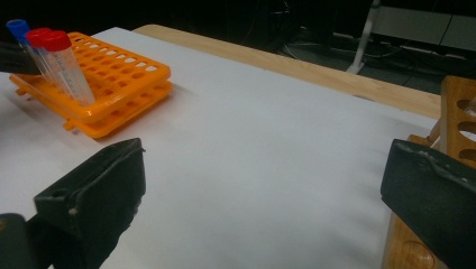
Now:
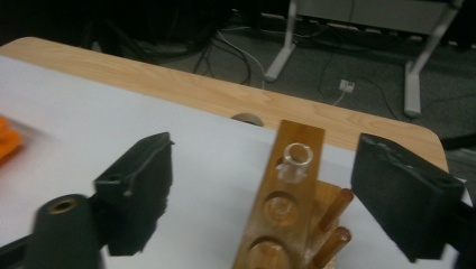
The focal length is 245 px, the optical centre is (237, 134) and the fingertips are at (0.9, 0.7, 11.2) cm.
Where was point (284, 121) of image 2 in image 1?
[450, 77]
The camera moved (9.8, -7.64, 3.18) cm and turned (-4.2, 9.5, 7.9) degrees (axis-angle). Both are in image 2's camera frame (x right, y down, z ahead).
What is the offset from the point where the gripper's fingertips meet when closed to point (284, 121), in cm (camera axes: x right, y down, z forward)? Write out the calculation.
Same point in image 1: (450, 77)
Lens distortion: small
Without the rotation = (450, 77) rotated by (4.2, -9.5, -7.9) degrees = (381, 42)
Shift in x = 381 − 284 = 97 px
Pixels from centre = 381 − 237 = 144 px
Depth = (focal length × move right − pixels from centre × move ahead) ÷ shift = (245 × 9.8 − 144 × 3.18) ÷ 97 = (2401 − 457.92) ÷ 97 = 1943.08 ÷ 97 = 20.0 cm
Right of the camera = (x − centre x) × depth ÷ focal length = (284 − 237) × 20.0 ÷ 245 = 3.8 cm
Down from the camera = (y − centre y) × depth ÷ focal length = (121 − 134) × 20.0 ÷ 245 = -1.1 cm
Offset = (right, down, depth) − fingertips = (3.8, -1.1, 20.0) − (0.9, 0.7, 11.2) = (2.9, -1.8, 8.8) cm
If I closed now, would that point be between the fingertips? no
